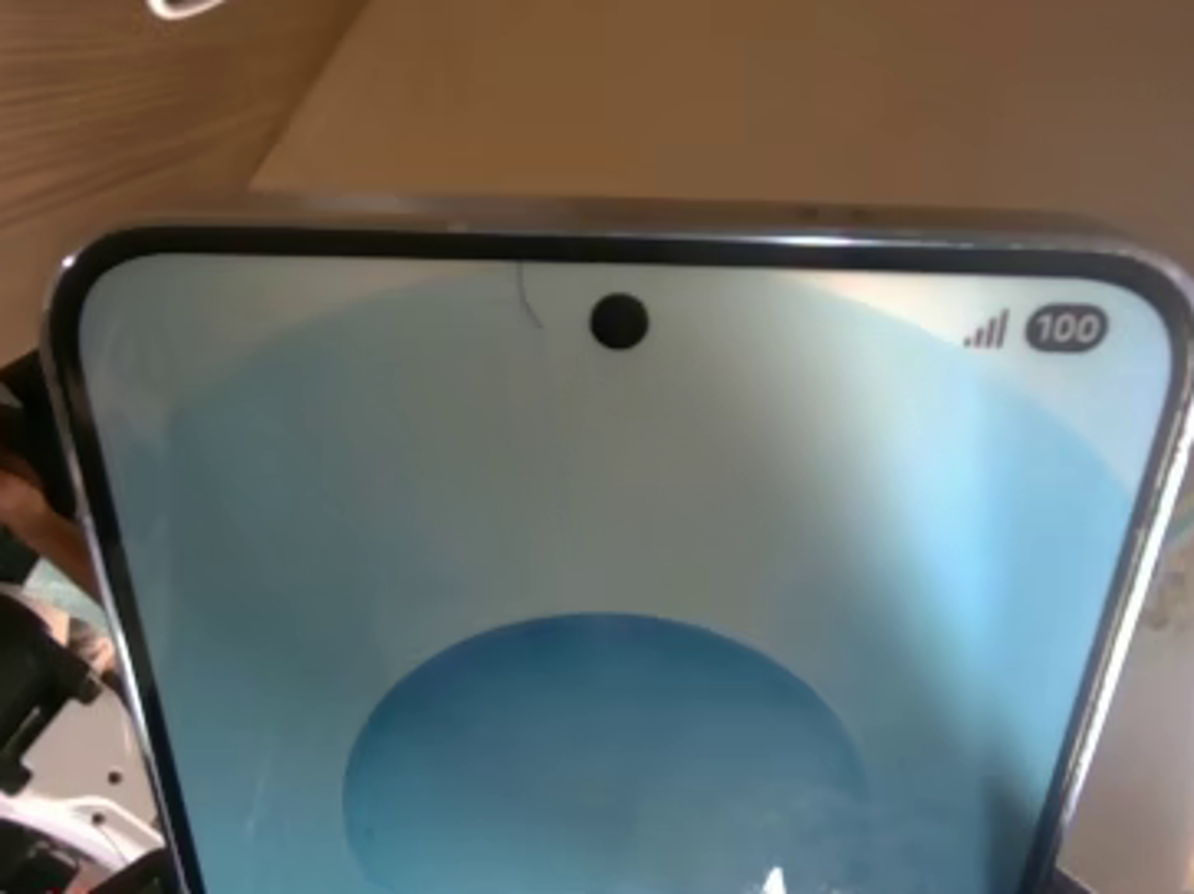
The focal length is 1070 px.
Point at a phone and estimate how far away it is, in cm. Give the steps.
Position in the image: (623, 514)
Edges: (126, 662), (1116, 662)
Size in the image = 1116 − 126 = 990 px
Actual size ≈ 6.8 cm
Depth = focal length × actual size / size in the image = 1070 × 6.8 / 990 = 7.3 cm
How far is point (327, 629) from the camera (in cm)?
7.2
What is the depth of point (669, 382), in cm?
6.4
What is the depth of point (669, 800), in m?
0.08
